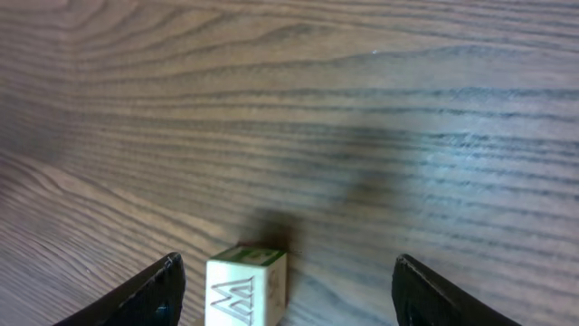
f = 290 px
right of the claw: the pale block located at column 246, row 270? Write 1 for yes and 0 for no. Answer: 0
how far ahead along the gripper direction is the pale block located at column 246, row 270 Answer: Roughly 23 millimetres.
